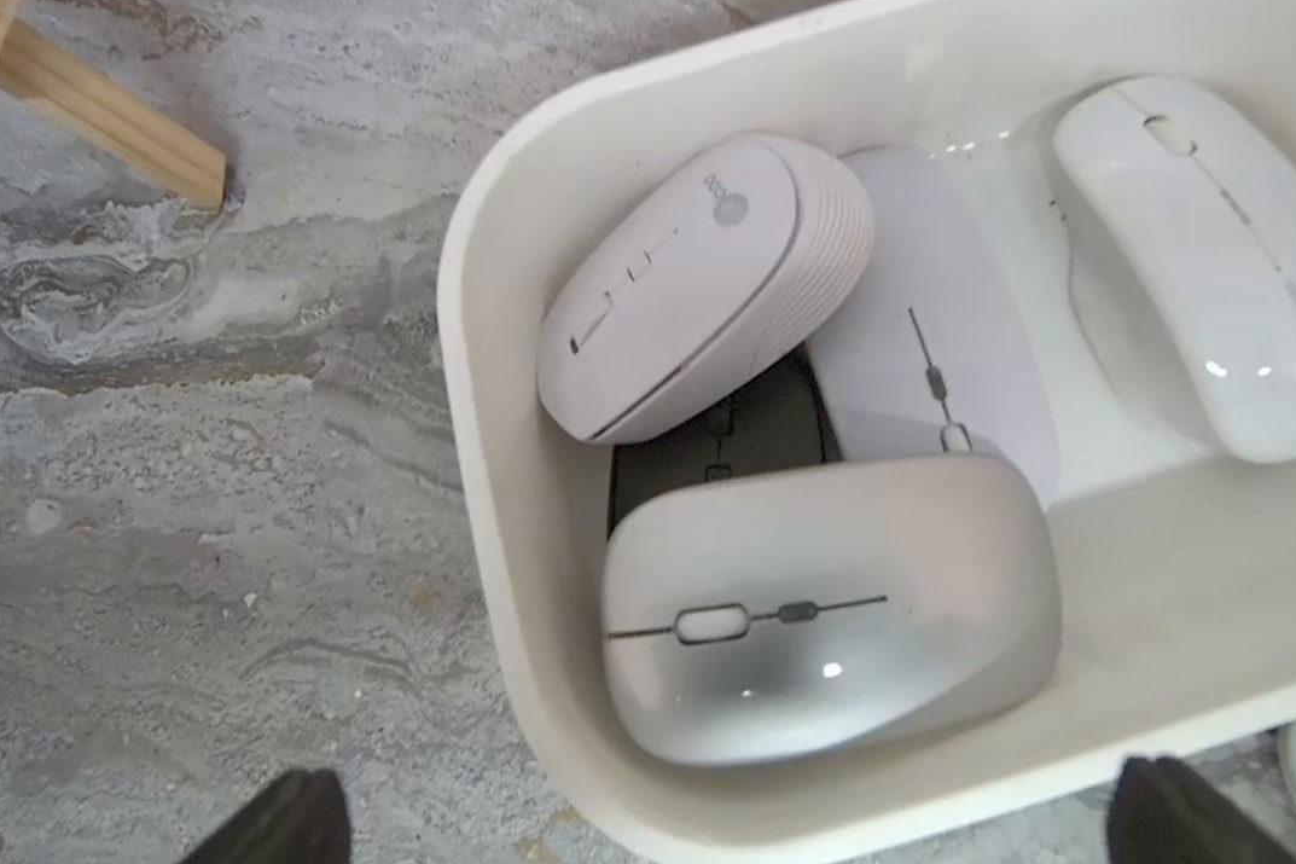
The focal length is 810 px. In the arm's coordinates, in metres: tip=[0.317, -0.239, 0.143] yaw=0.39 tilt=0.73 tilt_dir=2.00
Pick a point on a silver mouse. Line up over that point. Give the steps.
Silver mouse: at (835, 603)
Going straight down, the gripper lands at: (741, 696)
Error right in the image ≈ 0.019 m
Error up in the image ≈ 0.017 m
Image right, in the arm's axes = (cos(yaw), sin(yaw)) = (cos(0.39), sin(0.39)) = (0.925, 0.380)
Image up, in the arm's axes = (-sin(yaw), cos(yaw)) = (-0.380, 0.925)
Move = error right × image right + error up × image up = 0.019 × (0.925, 0.380) + 0.017 × (-0.380, 0.925) = (0.011, 0.023) m
New position = tip + move = (0.317, -0.239) + (0.011, 0.023) = (0.328, -0.216) m
Length of the move = √(0.011² + 0.023²) = 0.025 m
Lined up already (within 0.02 m)? 0.025 ≥ 0.02, so no
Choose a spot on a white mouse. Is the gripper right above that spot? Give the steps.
White mouse: at (738, 256)
Going straight down, the gripper lands at: (741, 696)
Error right in the image ≈ -0.001 m
Error up in the image ≈ 0.089 m
Image right, in the arm's axes = (cos(yaw), sin(yaw)) = (cos(0.39), sin(0.39)) = (0.925, 0.380)
Image up, in the arm's axes = (-sin(yaw), cos(yaw)) = (-0.380, 0.925)
Move = error right × image right + error up × image up = -0.001 × (0.925, 0.380) + 0.089 × (-0.380, 0.925) = (-0.035, 0.082) m
New position = tip + move = (0.317, -0.239) + (-0.035, 0.082) = (0.282, -0.157) m
Length of the move = √((-0.035)² + 0.082²) = 0.089 m
Lined up (within 0.02 m)? 0.089 ≥ 0.02, so no
